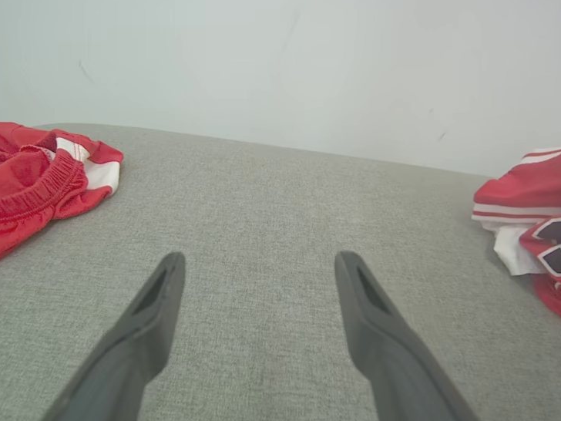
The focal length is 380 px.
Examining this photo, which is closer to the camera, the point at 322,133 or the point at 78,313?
the point at 78,313

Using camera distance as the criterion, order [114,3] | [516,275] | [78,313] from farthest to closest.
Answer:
[114,3] → [516,275] → [78,313]

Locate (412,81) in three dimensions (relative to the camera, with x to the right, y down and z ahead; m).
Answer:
(0.204, -0.198, 0.609)

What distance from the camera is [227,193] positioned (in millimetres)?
327

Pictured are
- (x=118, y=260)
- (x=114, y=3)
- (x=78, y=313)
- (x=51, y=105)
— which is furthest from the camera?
(x=51, y=105)

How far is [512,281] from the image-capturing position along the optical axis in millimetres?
273

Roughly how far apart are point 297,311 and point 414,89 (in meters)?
0.506

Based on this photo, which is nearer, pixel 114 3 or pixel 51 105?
pixel 114 3

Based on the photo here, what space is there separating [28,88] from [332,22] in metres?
0.500

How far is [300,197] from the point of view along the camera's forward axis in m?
0.337

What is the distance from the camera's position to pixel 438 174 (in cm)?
44.5

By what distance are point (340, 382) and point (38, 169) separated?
0.260m

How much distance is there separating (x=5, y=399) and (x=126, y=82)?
0.550 meters

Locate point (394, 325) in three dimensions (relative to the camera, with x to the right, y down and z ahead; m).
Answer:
(0.025, 0.025, 0.081)

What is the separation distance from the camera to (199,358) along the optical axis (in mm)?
185

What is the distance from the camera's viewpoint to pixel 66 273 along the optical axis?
0.221 metres

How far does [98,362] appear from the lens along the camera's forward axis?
0.066 metres

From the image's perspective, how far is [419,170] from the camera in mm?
446

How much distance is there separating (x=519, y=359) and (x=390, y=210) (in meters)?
0.157

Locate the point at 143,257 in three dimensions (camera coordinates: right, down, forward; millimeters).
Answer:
(-91, 31, 241)

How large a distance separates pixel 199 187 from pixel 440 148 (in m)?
0.479

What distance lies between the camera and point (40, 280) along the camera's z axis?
21.3cm

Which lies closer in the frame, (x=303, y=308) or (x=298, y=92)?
(x=303, y=308)
